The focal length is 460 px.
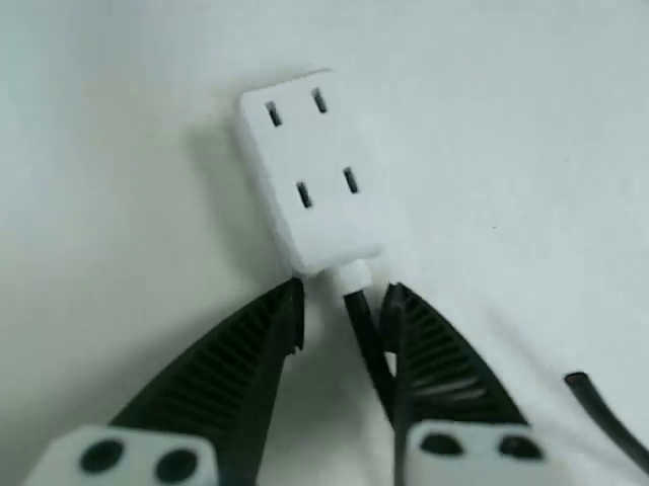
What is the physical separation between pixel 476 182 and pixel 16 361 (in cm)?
14.8

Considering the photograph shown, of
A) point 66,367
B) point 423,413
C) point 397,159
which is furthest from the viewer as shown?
point 397,159

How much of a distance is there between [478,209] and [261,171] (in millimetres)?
75

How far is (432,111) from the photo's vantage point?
0.515 ft

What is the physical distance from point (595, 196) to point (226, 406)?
0.145 metres

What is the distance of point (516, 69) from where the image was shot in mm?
166

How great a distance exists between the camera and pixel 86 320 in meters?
0.127

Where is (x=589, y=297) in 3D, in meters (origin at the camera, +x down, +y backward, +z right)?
(0.018, -0.158, 0.088)

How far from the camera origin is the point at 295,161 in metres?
0.124

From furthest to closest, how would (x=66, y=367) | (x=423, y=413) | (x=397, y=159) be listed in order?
(x=397, y=159) → (x=66, y=367) → (x=423, y=413)

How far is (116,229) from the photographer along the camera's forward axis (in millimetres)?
132

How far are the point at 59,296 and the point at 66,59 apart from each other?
7.1 centimetres

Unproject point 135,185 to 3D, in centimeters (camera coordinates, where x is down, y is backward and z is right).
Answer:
(-1.7, -13.5, -5.8)

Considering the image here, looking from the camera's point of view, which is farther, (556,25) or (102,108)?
(556,25)

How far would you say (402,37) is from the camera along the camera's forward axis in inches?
6.27

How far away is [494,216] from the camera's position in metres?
0.156

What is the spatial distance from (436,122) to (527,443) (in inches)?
4.32

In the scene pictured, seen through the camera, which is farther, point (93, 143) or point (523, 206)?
point (523, 206)

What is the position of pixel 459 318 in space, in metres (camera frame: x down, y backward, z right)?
(0.024, -0.149, 0.041)

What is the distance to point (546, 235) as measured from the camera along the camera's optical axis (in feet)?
0.519

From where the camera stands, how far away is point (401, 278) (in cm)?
14.7

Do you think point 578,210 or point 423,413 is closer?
point 423,413

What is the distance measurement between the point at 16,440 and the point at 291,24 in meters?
0.146
